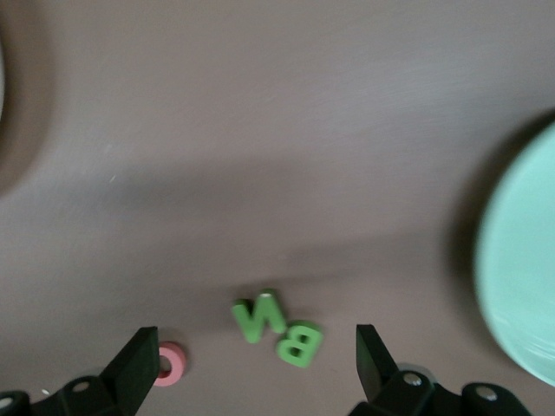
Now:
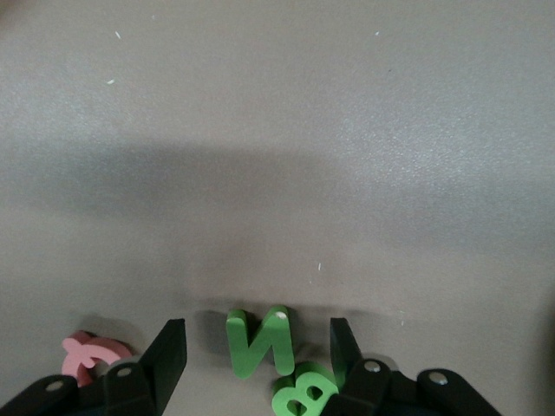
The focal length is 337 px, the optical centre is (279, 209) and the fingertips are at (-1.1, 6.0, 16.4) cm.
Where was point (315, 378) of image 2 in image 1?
[303, 330]
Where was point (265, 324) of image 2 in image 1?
[258, 303]
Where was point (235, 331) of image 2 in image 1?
[238, 312]
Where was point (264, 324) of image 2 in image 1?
[257, 303]
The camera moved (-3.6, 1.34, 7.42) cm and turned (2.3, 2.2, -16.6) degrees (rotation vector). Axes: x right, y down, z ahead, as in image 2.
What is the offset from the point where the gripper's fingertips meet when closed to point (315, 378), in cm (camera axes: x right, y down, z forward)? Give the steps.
In image 1: (303, 330)
Lens distortion: small
With the camera's turn undone = (303, 330) rotated by (-2.3, -2.2, 16.6) degrees = (252, 345)
Shift in x = 252 - 315 = -63 px
Pixels from centre = 252 - 279 = -27 px
Depth = (focal length * move right - pixels from centre * move ahead) / shift = (337 * (-3.6) - (-27) * 7.42) / (-63) = (-1213.2 - (-200.34)) / (-63) = -1012.86 / (-63) = 16.1 cm
Right of the camera = (x - centre x) * depth / focal length = (315 - 279) * 16.1 / 337 = 1.7 cm
Down from the camera = (y - centre y) * depth / focal length = (378 - 209) * 16.1 / 337 = 8.1 cm
From the fingertips = (right, down, depth) - fingertips = (1.7, 8.1, 16.1) - (-1.1, 6.0, 16.4) = (2.8, 2.1, -0.3) cm
Is that point where the fingertips would close? no
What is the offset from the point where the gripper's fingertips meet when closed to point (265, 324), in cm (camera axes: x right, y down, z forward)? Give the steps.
In image 1: (258, 303)
Lens distortion: small
With the camera's turn undone = (258, 303) rotated by (-2.3, -2.2, 16.6) degrees = (216, 306)
Shift in x = 216 - 265 = -49 px
Pixels from centre = 216 - 279 = -63 px
Depth = (focal length * move right - pixels from centre * move ahead) / shift = (337 * (-3.6) - (-63) * 7.42) / (-49) = (-1213.2 - (-467.46)) / (-49) = -745.74 / (-49) = 15.2 cm
Right of the camera = (x - centre x) * depth / focal length = (265 - 279) * 15.2 / 337 = -0.6 cm
Down from the camera = (y - centre y) * depth / focal length = (324 - 209) * 15.2 / 337 = 5.2 cm
From the fingertips = (right, down, depth) - fingertips = (-0.6, 5.2, 15.2) - (-1.1, 6.0, 16.4) = (0.5, -0.8, -1.2) cm
Is that point where the fingertips would close? yes
